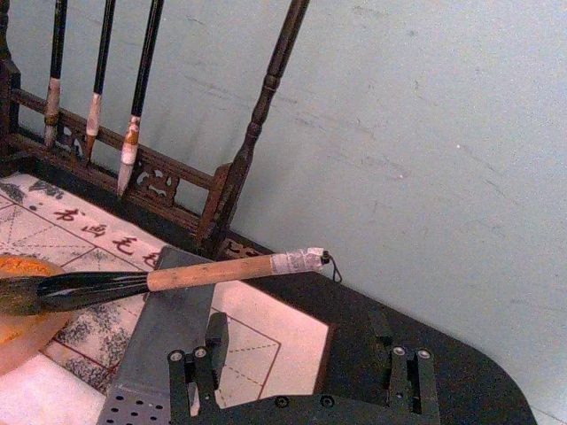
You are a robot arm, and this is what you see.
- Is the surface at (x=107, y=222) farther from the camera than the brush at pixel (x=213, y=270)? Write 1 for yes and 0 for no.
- 1
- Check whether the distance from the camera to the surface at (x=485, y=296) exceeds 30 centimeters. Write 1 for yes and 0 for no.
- 1
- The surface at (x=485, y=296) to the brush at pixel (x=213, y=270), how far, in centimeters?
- The brush at pixel (x=213, y=270) lies at a distance from the surface at (x=485, y=296) of about 34.4 centimeters.
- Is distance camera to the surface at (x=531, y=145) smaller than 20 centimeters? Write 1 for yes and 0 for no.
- 0
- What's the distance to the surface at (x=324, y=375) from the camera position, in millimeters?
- Along the camera's viewing axis, the surface at (x=324, y=375) is 302 millimeters out.
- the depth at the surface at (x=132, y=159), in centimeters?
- The range from the camera to the surface at (x=132, y=159) is 31.3 centimeters.
